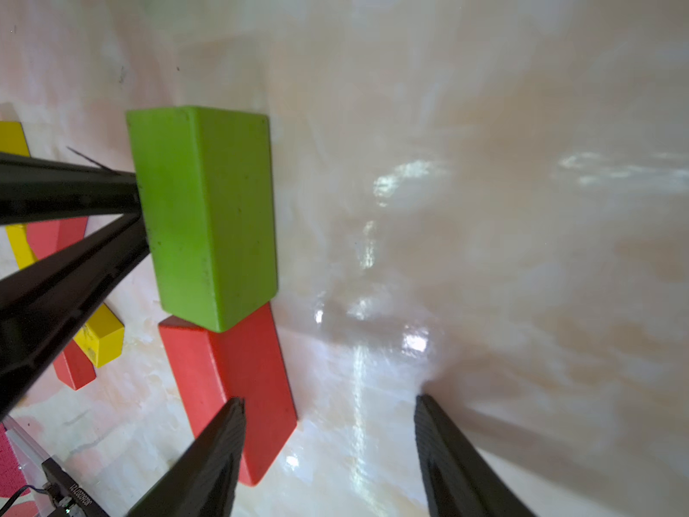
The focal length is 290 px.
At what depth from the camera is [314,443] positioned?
130mm

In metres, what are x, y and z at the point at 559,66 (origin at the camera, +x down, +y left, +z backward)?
(-0.038, -0.045, -0.063)

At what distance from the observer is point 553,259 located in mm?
74

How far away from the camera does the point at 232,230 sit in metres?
0.085

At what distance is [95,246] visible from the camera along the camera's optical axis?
3.49 inches

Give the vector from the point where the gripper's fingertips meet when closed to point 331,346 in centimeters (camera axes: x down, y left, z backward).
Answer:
(-1.7, 0.0, -1.4)

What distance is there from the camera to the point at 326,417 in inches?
4.82

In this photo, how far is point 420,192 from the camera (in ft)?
0.267

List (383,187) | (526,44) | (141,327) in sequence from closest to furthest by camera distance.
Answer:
(526,44) < (383,187) < (141,327)

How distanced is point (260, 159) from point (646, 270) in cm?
10.1

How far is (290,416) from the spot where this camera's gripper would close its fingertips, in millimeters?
38

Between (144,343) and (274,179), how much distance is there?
0.144 m

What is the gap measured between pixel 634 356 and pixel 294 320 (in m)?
0.097

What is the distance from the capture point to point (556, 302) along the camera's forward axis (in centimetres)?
7.7

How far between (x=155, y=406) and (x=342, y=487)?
0.139 metres

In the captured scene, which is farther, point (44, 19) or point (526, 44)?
point (44, 19)

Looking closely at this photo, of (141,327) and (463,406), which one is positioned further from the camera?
(141,327)

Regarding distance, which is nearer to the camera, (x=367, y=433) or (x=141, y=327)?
(x=367, y=433)

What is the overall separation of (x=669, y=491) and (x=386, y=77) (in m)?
0.121

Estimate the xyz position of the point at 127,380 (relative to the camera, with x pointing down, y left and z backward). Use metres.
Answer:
(0.081, 0.154, -0.198)

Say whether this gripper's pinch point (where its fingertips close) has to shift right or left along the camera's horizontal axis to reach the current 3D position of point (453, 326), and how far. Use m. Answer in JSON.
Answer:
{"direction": "right", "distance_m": 0.038}

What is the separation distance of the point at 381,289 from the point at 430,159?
4.0 cm

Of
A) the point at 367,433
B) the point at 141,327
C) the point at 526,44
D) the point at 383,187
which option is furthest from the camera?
the point at 141,327

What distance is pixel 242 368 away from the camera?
0.103 metres

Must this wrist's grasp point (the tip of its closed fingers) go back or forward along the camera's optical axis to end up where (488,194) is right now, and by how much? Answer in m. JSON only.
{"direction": "back", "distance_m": 0.021}

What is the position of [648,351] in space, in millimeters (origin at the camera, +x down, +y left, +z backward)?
(20, -70, -72)

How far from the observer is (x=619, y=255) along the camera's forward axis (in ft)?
0.226
